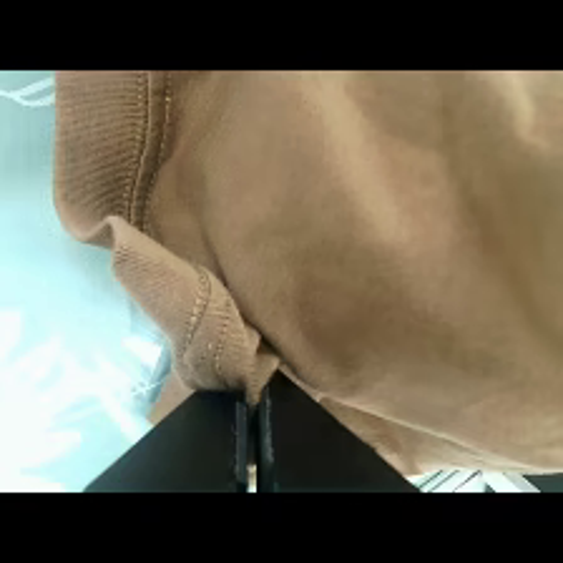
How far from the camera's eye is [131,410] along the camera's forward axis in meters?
0.242

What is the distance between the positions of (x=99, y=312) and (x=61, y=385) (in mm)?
29

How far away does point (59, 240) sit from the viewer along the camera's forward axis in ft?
0.640

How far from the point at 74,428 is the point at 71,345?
0.035 metres

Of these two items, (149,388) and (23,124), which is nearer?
(23,124)

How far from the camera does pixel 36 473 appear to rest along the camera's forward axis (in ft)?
0.724

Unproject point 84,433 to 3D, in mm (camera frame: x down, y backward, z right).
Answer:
(54, -229, -68)

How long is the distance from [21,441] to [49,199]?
0.283 ft

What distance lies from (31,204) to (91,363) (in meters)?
0.064

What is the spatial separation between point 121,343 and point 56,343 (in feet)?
0.086

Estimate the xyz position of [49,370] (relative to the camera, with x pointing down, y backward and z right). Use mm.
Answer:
(28, -209, -74)

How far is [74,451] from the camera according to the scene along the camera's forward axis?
229mm

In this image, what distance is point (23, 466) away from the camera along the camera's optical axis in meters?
0.216

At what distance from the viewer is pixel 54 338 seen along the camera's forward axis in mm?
206

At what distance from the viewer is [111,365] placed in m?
0.227

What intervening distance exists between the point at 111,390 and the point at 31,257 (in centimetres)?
6.5

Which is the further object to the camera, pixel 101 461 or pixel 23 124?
pixel 101 461

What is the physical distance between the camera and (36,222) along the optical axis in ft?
0.616

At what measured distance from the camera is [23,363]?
0.662ft

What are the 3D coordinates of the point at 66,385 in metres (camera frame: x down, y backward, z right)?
(0.034, -0.217, -0.070)
